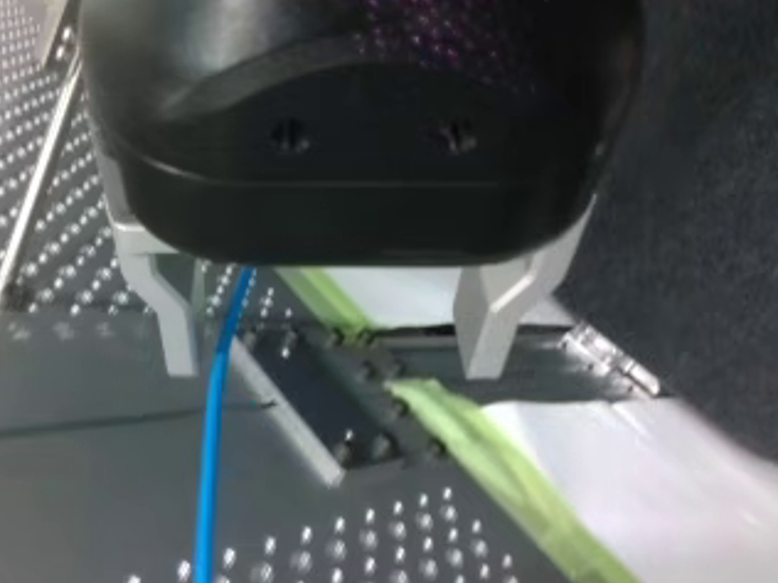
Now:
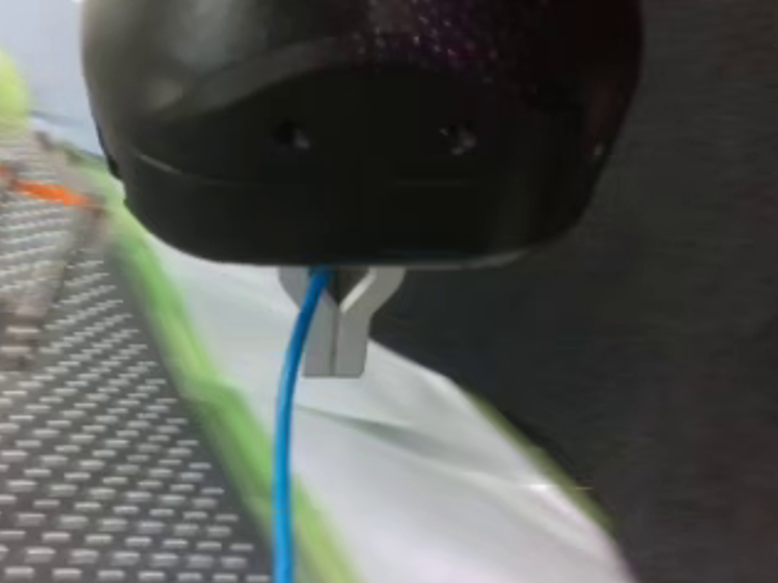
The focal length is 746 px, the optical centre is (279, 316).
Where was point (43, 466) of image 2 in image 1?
[90, 217]
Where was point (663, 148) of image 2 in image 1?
out of view
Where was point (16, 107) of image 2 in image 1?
out of view
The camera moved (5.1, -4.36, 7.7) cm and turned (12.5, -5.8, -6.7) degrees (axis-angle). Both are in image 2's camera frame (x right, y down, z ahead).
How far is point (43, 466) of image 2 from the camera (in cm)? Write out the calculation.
Match in image 1: (90, 217)
Lens distortion: small
With the camera's turn undone = (90, 217) rotated by (-12.5, 5.8, 6.7) degrees = (173, 364)
Disparity in x = 173 - 43 = 130 px
Pixels from centre = 173 - 279 = -106 px
Depth = (focal length · move right - pixels from centre · move ahead) / disparity = (746 · 5.1 - (-106) · 7.7) / 130 = (3804.6 - (-816.2)) / 130 = 4620.8 / 130 = 35.5 cm
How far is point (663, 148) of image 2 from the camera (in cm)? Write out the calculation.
Match in image 1: out of view, so can't triangulate
Estimated depth ≈ 60.8 cm
